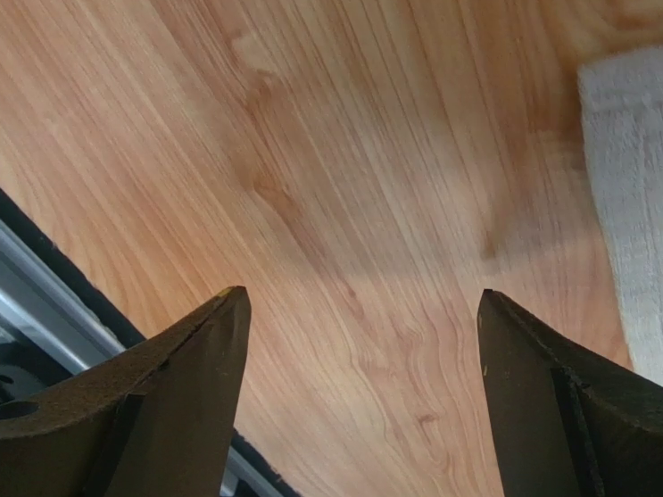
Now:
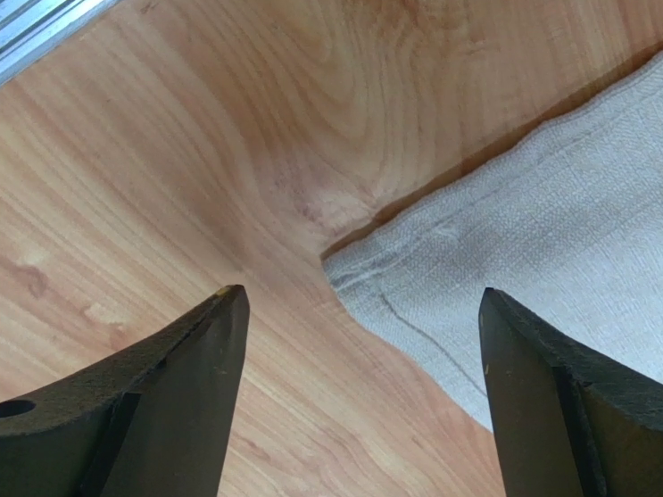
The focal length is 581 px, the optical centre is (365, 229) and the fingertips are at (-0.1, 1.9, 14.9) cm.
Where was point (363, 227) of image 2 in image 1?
out of view
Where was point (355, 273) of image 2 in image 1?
[632, 91]
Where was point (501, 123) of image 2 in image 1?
out of view
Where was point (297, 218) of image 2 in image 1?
out of view
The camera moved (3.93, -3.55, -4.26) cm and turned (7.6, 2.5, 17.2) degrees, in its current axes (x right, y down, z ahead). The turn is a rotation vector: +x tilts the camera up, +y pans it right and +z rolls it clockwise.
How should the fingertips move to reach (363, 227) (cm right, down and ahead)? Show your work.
Same point in image 1: out of view, so can't triangulate
Estimated depth ~ 15.4 cm
Right of the camera = (x - centre x) * depth / focal length = (363 - 365) * 15.4 / 581 = -0.1 cm
Down from the camera = (y - centre y) * depth / focal length = (227 - 229) * 15.4 / 581 = -0.1 cm
From the fingertips = (right, down, depth) - fingertips = (-0.1, -0.1, 15.4) - (-0.1, 1.9, 14.9) = (0.0, -2.0, 0.5) cm
Between the fingers? no
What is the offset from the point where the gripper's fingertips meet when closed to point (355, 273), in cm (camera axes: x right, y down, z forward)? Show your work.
Same point in image 1: (632, 91)
Lens distortion: small
Without the rotation = (632, 91) rotated by (-7.6, -2.5, -17.2) degrees = (556, 106)
Parallax in x = 556 - 355 = 201 px
Pixels from centre = 556 - 365 = 191 px
Depth = (focal length * move right - pixels from centre * move ahead) / parallax = (581 * 3.93 - 191 * (-4.26)) / 201 = (2283.33 - (-813.66)) / 201 = 3096.99 / 201 = 15.4 cm
Right of the camera = (x - centre x) * depth / focal length = (355 - 365) * 15.4 / 581 = -0.3 cm
Down from the camera = (y - centre y) * depth / focal length = (273 - 229) * 15.4 / 581 = 1.2 cm
From the fingertips = (right, down, depth) - fingertips = (-0.3, 1.2, 15.4) - (-0.1, 1.9, 14.9) = (-0.2, -0.7, 0.5) cm
Between the fingers? maybe
